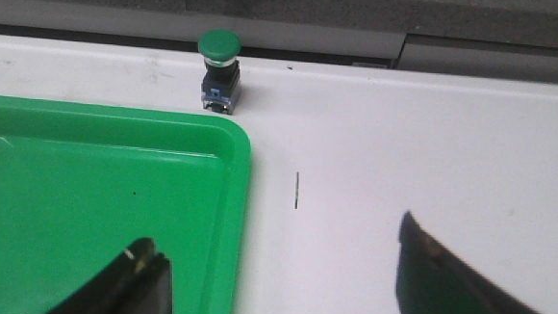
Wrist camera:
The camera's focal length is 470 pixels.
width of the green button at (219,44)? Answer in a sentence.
I'd put it at 3.7 cm.
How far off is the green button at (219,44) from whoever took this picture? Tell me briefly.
Close to 41.9 cm.
